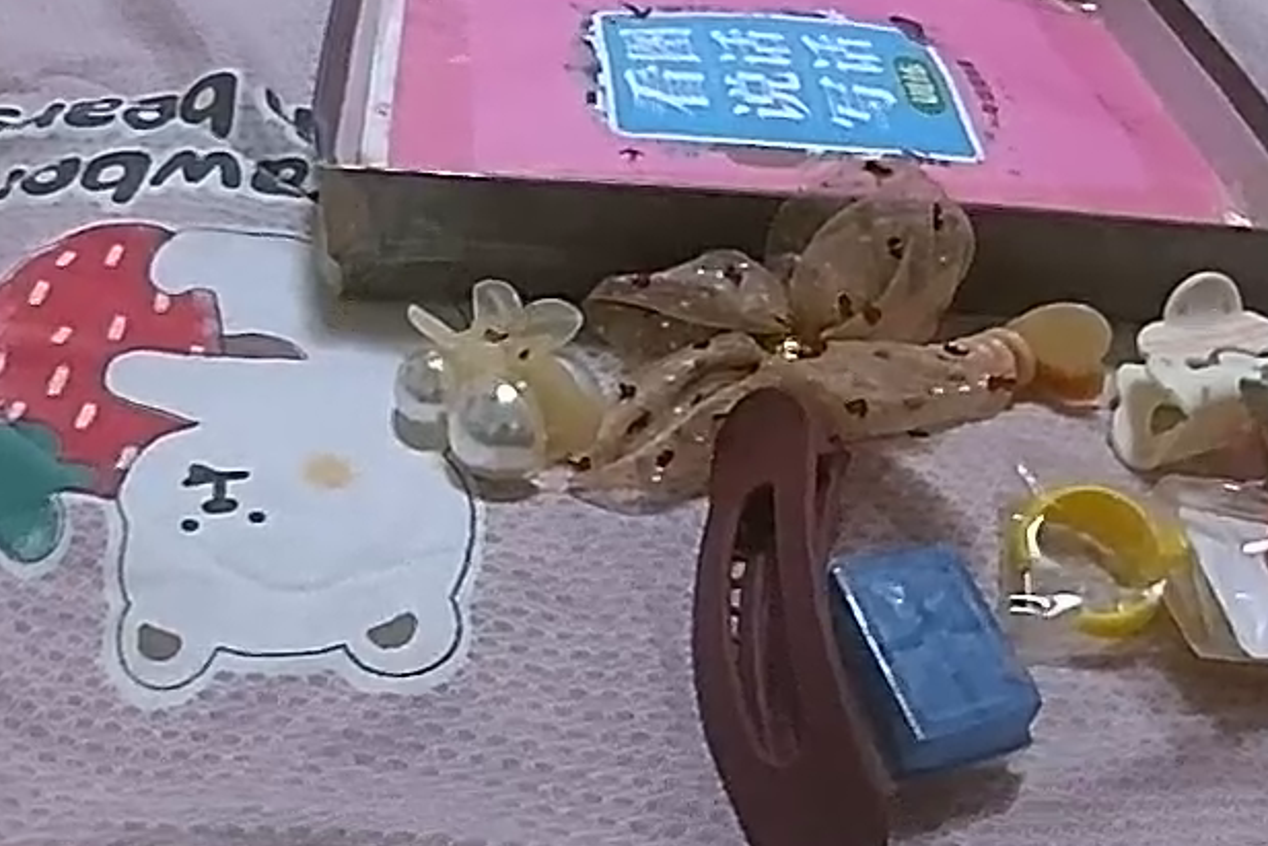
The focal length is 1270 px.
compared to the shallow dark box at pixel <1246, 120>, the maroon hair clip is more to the left in this shot.
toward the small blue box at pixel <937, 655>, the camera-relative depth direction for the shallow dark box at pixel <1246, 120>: closer
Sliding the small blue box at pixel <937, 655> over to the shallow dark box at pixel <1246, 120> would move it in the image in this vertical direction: up.
